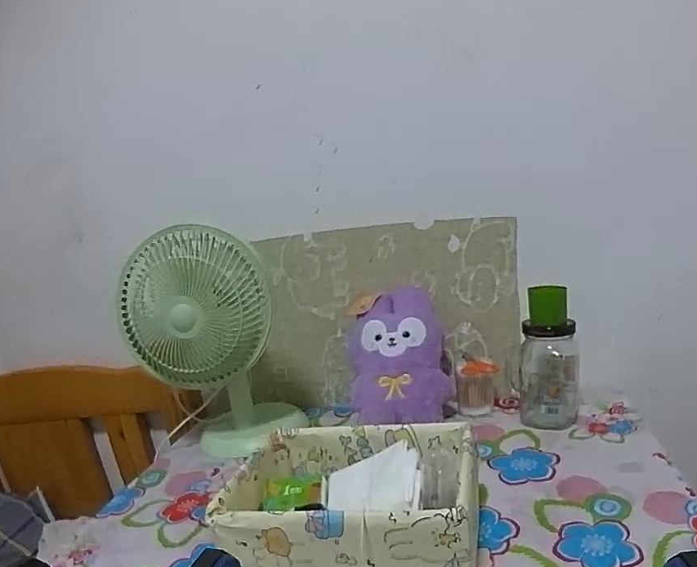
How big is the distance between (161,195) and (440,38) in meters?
0.522

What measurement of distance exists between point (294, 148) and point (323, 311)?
268mm

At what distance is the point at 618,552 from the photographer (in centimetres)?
33.4

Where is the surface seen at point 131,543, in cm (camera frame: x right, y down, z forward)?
(-25.6, 26.5, 47.1)

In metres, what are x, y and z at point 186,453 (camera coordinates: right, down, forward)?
(-0.252, 0.239, 0.702)

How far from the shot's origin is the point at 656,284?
68.2cm

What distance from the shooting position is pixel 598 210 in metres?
0.696

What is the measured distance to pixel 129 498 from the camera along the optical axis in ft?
1.908

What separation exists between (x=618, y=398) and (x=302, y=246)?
0.549 m

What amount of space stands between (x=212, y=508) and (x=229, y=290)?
315mm

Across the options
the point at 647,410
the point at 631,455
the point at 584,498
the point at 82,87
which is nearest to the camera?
the point at 584,498

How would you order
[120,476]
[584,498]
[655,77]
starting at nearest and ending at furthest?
[584,498]
[655,77]
[120,476]

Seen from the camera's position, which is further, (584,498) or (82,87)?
(82,87)

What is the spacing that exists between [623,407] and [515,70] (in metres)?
0.537

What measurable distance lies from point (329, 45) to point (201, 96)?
0.229 meters

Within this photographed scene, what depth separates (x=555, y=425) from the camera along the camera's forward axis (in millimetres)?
601

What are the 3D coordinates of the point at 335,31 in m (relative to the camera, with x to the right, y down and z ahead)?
(-0.040, -0.414, 0.751)

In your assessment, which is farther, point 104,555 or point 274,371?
point 274,371

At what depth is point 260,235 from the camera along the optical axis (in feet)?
2.686

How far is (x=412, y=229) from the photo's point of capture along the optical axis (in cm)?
76.6

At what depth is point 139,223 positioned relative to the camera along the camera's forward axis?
864mm

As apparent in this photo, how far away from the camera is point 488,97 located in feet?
2.345

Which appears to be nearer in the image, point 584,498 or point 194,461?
point 584,498
